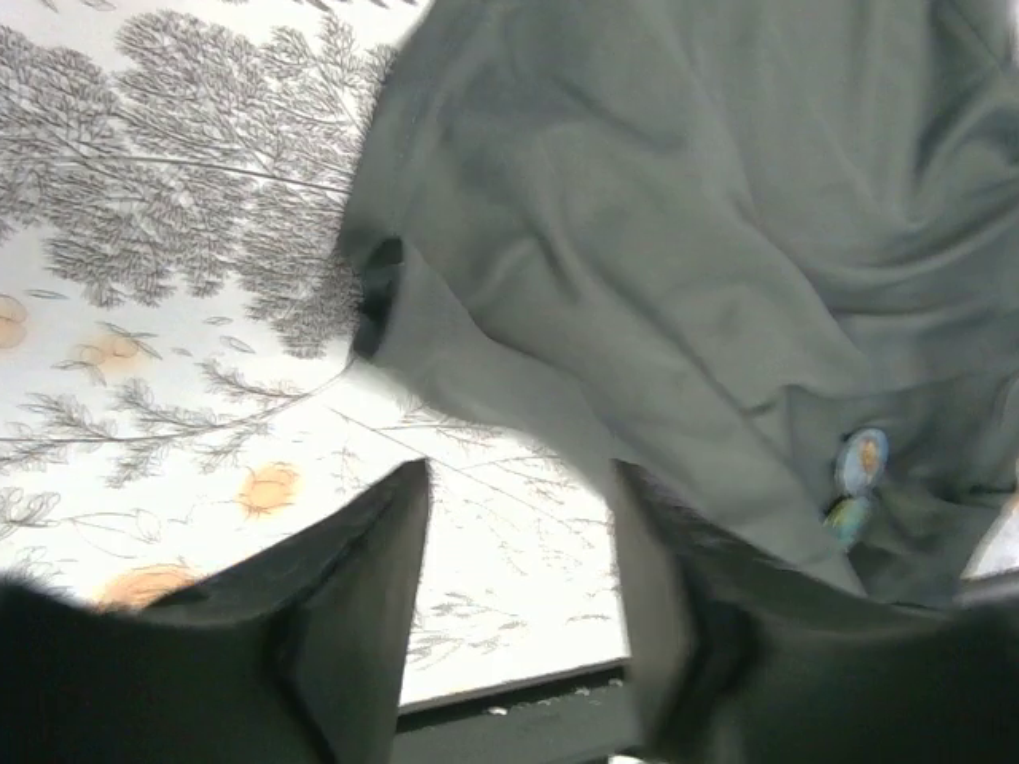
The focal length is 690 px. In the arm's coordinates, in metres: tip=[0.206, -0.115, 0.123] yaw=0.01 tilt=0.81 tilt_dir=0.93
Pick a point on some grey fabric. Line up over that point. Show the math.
Grey fabric: pixel (737, 210)
Where the gripper would land: (351, 371)
Gap right in the picture ≈ 0.169 m
Gap up in the picture ≈ 0.055 m
Picture right, in the arm's axes = (cos(yaw), sin(yaw)) = (cos(0.01), sin(0.01)) = (1.000, 0.010)
Picture up, in the arm's axes = (-sin(yaw), cos(yaw)) = (-0.010, 1.000)
Move = gap right × picture right + gap up × picture up = 0.169 × (1.000, 0.010) + 0.055 × (-0.010, 1.000) = (0.168, 0.057) m
New position = tip + move = (0.206, -0.115) + (0.168, 0.057) = (0.374, -0.058) m
Distance to move = √(0.168² + 0.057²) = 0.177 m
Lined up before moving (within 0.02 m)? 0.177 ≥ 0.02, so no
